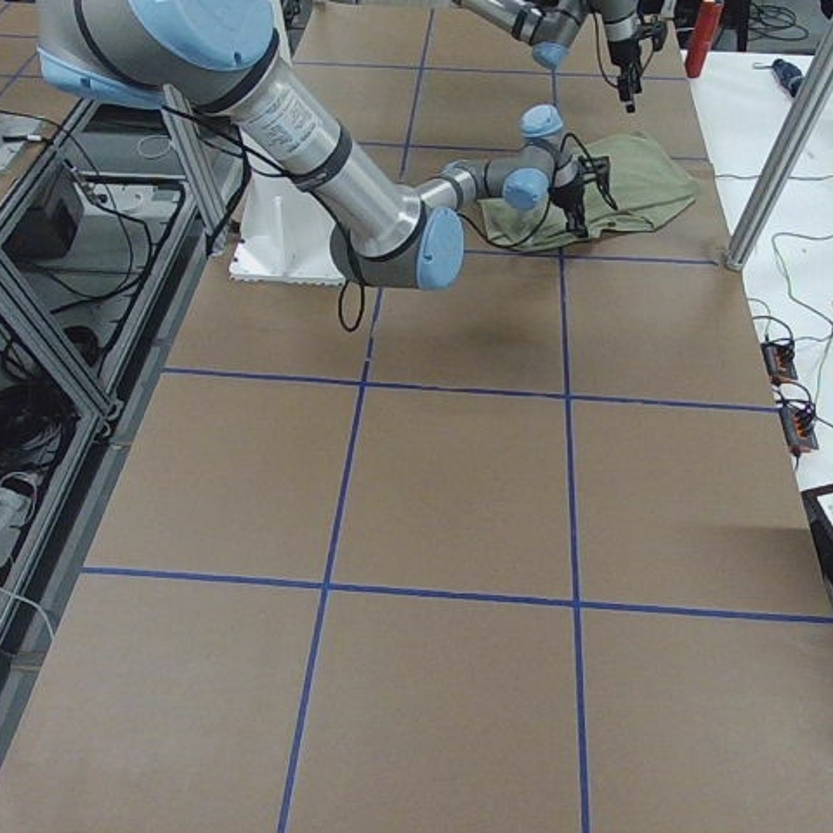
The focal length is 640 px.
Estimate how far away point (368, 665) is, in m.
0.952
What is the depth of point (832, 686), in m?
0.937
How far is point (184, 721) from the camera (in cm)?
91.1
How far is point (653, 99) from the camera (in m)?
1.858
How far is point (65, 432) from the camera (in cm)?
204.6
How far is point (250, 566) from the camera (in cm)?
104.0
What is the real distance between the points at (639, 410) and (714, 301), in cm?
35.9
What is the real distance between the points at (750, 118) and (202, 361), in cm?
177.4
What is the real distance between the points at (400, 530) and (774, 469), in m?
0.674
